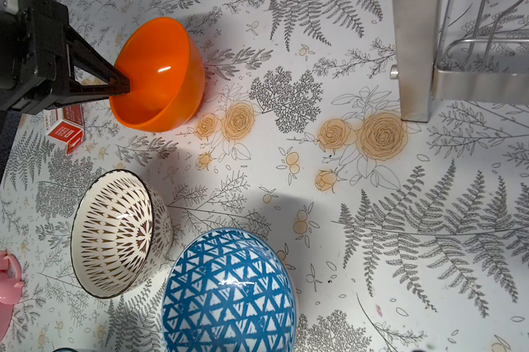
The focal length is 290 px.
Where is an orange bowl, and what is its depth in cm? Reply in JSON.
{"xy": [159, 60], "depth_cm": 33.1}
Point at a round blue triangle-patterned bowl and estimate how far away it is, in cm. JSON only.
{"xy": [228, 295], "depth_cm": 26.3}
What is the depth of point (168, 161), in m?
0.341
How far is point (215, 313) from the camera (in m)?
0.257
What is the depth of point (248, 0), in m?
0.331
